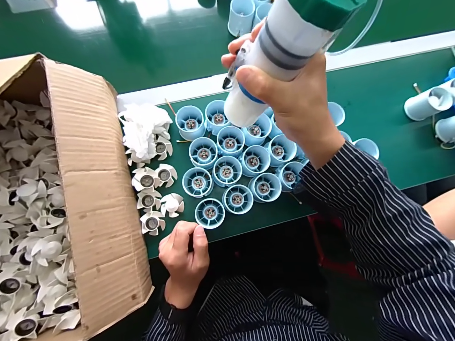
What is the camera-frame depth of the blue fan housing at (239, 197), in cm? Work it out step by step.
Opposite edges: (222, 199), (253, 199)
Physical span across the view: about 5.9 cm
Span in pixels = 253 - 222 = 31 px
Focal length: about 200 px
Distance from the camera = focal length * physical span / span in pixels = 200 * 5.9 / 31 = 38.1 cm
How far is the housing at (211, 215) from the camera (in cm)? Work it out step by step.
Opposite edges: (209, 198), (209, 229)
Physical span across the view: about 5.8 cm
Span in pixels = 229 - 198 = 31 px
Distance from the camera = focal length * physical span / span in pixels = 200 * 5.8 / 31 = 37.4 cm
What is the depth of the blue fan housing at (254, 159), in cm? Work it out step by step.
Opposite edges: (253, 145), (253, 177)
Physical span across the view: about 6.2 cm
Span in pixels = 177 - 145 = 32 px
Distance from the camera = focal length * physical span / span in pixels = 200 * 6.2 / 32 = 38.8 cm
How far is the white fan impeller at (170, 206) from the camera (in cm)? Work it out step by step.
Opposite edges: (172, 193), (172, 217)
Physical span across the view: about 4.7 cm
Span in pixels = 217 - 193 = 24 px
Distance from the camera = focal length * physical span / span in pixels = 200 * 4.7 / 24 = 39.2 cm
